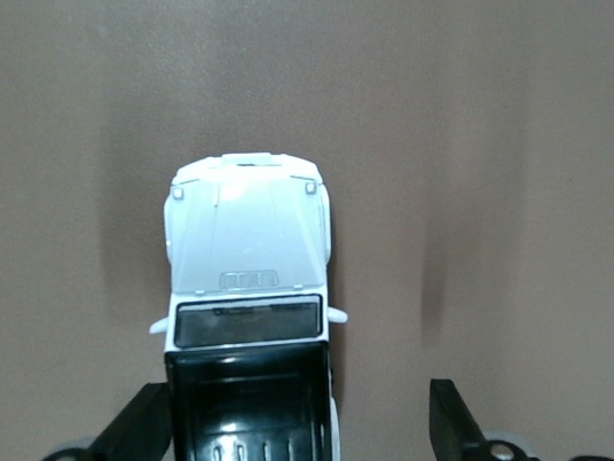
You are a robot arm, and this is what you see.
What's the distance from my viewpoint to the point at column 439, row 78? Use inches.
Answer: ~6.3in
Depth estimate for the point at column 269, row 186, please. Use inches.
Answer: ~5.4in
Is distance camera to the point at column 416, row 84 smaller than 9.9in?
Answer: Yes
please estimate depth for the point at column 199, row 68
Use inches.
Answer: ~6.1in
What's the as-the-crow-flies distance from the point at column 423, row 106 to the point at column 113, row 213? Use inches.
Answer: ~4.7in
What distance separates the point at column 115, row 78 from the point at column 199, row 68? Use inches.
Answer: ~1.1in
